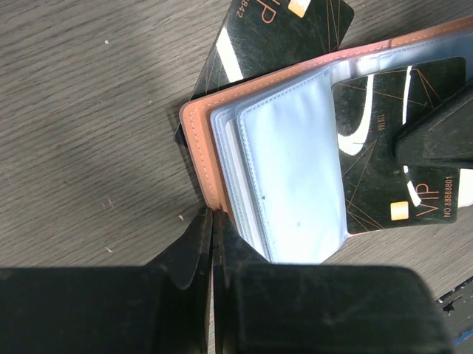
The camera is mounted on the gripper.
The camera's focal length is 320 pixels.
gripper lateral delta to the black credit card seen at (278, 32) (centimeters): right 2.9
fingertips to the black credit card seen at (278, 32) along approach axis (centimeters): 5.0
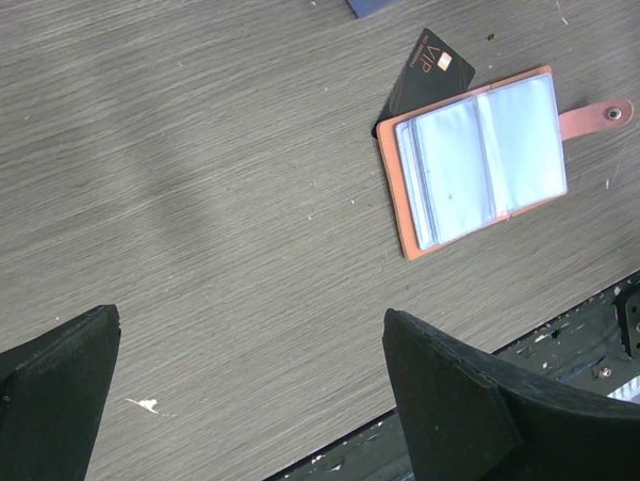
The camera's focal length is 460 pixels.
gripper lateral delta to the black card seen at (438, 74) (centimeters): right 13.4
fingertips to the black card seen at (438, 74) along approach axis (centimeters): 23.0
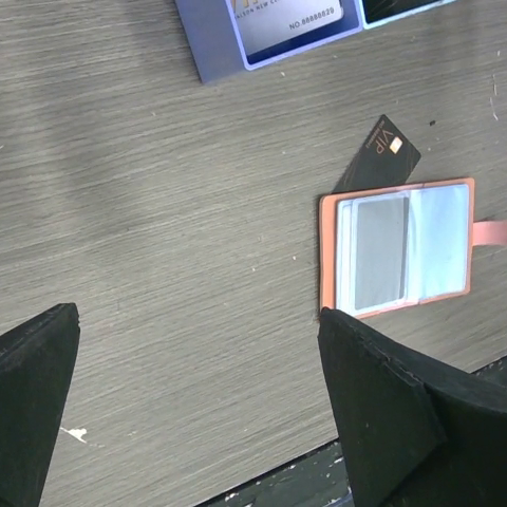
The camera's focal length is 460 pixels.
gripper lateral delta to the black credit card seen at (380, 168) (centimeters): right 14.2
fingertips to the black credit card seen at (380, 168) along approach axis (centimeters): 20.0
